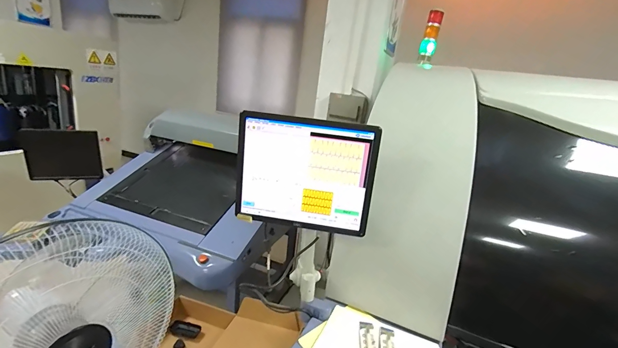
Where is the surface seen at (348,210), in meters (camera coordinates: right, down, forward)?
(0.108, 0.100, 0.860)

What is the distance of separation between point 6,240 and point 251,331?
832mm

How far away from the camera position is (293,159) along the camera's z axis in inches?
33.71

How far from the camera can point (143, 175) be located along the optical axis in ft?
6.757

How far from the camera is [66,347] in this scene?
561 millimetres

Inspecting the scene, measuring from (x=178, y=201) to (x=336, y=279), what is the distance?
1447 millimetres

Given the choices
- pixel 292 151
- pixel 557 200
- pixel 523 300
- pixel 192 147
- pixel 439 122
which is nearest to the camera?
pixel 292 151

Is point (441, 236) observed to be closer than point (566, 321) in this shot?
Yes

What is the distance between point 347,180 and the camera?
0.841 meters

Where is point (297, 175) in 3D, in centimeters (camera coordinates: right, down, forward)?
(-3.2, 0.3, 86.7)

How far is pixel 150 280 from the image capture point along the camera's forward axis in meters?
0.787

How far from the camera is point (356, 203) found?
85.3cm

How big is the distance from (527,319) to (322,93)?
4.826ft

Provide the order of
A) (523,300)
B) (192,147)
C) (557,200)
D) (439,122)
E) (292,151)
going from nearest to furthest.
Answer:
1. (292,151)
2. (439,122)
3. (557,200)
4. (523,300)
5. (192,147)

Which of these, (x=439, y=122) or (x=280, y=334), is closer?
(x=439, y=122)

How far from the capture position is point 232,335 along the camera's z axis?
113.1 cm

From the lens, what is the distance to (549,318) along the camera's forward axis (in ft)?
3.814

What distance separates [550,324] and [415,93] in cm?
99.4

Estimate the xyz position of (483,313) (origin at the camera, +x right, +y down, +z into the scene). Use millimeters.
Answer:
(686, 549, 1224)

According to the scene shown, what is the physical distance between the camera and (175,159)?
2.280 meters

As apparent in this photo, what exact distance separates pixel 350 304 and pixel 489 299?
0.629m

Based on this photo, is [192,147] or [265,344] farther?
[192,147]

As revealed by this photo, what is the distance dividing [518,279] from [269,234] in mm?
1239
